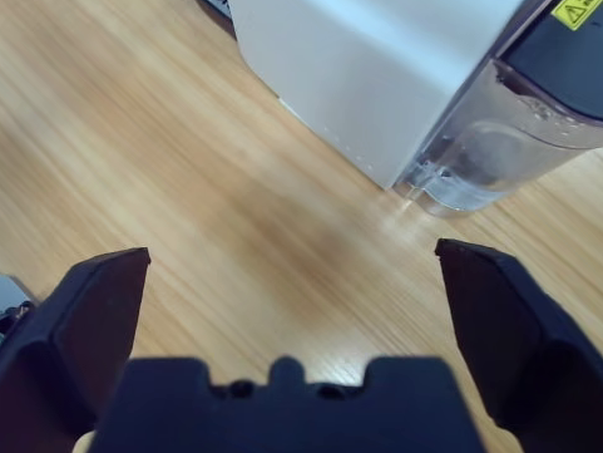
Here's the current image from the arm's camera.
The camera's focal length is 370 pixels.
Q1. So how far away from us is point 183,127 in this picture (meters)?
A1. 0.337 m

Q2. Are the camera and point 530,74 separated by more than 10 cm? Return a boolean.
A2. True

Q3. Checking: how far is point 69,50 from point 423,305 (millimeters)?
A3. 391 mm

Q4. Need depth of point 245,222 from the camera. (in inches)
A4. 12.5 in

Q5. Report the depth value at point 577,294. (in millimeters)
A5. 303 mm

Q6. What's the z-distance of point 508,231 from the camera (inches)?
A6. 12.4 in

